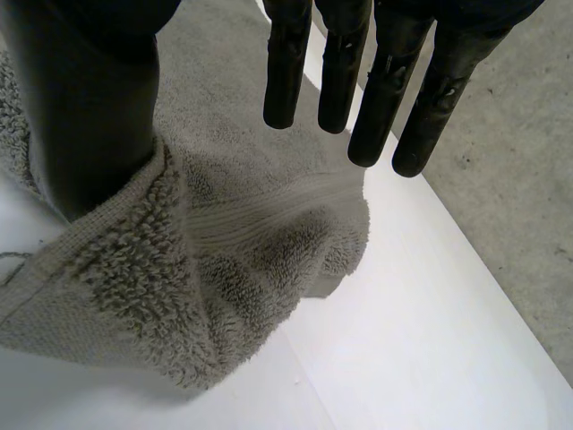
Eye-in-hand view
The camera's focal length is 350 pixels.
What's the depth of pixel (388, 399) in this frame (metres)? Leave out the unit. 0.226
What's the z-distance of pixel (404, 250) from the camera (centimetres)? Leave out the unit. 38.2
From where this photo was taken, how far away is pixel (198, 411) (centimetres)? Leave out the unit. 13.9
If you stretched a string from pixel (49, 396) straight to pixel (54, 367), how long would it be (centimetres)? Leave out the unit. 0.8
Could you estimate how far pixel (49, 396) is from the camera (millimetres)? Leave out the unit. 112
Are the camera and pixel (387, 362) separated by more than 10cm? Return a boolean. True
